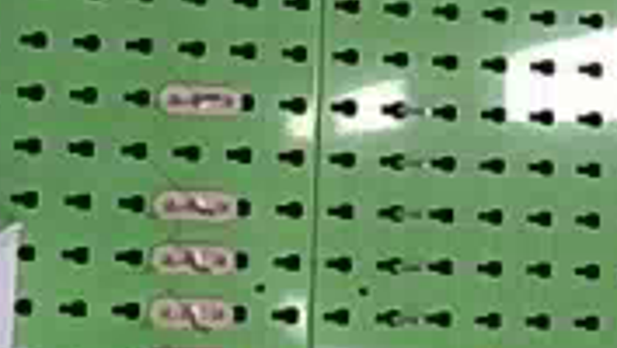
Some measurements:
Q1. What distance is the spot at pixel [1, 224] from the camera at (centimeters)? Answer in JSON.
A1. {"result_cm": 62.6}

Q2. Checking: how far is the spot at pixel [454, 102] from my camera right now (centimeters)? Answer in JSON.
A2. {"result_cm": 75.9}

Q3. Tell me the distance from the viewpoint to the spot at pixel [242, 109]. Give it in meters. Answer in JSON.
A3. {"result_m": 0.735}

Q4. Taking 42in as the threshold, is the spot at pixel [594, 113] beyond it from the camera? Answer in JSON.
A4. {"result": false}

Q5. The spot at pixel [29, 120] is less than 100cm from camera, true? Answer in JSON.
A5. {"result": true}

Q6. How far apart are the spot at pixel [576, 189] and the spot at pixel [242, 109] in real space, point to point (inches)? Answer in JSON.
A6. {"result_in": 13.2}

